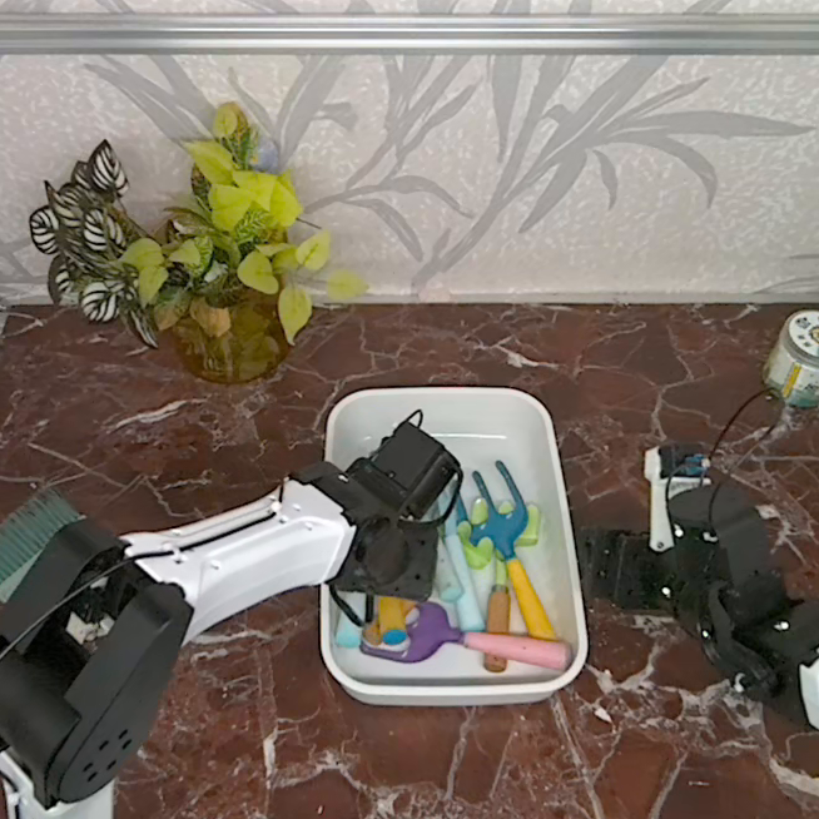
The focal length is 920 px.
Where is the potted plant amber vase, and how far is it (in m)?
(221, 284), 1.015 m
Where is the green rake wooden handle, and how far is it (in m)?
(481, 547), 0.971 m
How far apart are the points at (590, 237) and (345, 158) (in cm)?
34.0
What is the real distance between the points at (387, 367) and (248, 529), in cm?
59.3
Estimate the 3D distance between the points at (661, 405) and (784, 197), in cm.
31.0
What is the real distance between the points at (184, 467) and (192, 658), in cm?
23.3
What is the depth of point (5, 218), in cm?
116.1
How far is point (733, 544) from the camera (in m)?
0.660
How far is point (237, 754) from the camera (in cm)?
86.4
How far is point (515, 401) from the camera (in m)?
1.034
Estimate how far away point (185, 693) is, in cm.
89.5
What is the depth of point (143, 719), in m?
0.509
